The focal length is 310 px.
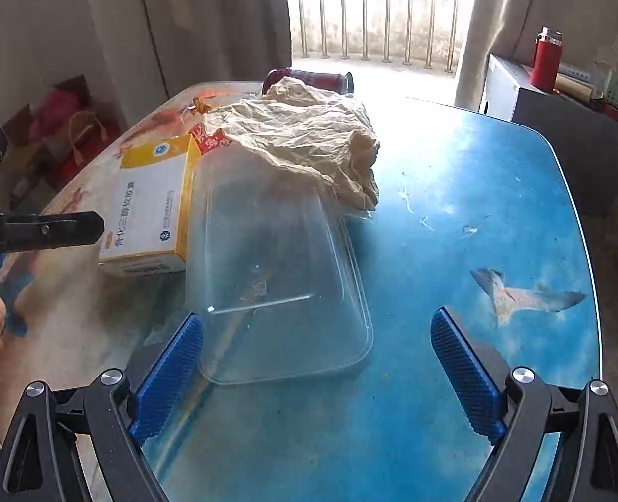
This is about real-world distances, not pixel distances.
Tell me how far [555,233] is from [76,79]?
1.377 meters

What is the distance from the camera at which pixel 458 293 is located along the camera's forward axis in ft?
0.591

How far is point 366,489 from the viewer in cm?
11.6

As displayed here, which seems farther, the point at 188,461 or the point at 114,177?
the point at 114,177

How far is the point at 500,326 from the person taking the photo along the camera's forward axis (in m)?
0.161

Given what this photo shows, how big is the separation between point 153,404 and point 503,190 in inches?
11.35

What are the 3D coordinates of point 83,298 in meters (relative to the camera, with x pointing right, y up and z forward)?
(-0.192, -0.044, 0.208)

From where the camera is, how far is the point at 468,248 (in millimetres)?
201

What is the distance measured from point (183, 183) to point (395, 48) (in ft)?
6.374

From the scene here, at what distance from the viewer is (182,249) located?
188mm

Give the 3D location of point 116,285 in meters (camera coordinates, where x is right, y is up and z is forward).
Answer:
(-0.155, -0.030, 0.212)

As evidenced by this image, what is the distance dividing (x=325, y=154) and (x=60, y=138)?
96.3 cm

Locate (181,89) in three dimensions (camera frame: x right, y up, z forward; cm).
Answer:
(-50.5, 62.3, 100.5)

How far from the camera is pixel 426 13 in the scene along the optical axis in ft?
4.321

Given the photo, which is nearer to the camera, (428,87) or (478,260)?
(478,260)

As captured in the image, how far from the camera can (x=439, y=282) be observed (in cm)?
18.7

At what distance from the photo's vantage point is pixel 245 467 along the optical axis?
128 mm

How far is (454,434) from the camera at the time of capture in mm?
127

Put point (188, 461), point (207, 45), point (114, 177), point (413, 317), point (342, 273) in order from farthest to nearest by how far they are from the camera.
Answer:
point (207, 45)
point (114, 177)
point (342, 273)
point (413, 317)
point (188, 461)

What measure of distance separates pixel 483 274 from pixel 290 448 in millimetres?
162

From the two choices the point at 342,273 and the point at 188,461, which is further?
the point at 342,273

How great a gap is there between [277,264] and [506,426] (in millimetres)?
163

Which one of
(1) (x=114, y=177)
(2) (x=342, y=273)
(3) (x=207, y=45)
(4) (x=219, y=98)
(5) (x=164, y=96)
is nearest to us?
(2) (x=342, y=273)
